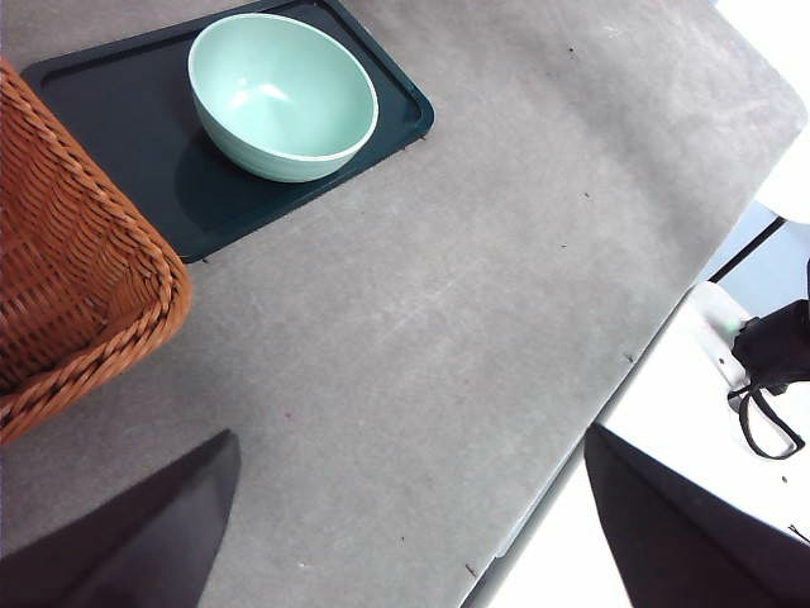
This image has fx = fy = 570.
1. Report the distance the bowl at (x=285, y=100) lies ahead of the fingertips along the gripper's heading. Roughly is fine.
14 inches.
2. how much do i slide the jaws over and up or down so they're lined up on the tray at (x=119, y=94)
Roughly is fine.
8 inches left, 3 inches up.
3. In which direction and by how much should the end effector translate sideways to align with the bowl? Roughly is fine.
4 inches left.
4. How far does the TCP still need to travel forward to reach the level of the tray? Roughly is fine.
12 inches.
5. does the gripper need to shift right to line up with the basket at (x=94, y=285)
No.
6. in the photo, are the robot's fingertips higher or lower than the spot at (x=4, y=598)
The robot's fingertips are higher in the photo.
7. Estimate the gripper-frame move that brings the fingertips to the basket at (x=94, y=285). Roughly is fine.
7 inches left, 1 inch down, 7 inches forward.
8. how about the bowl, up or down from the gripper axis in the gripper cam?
Up.
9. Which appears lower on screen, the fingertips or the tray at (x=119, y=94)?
The fingertips are lower in the image.
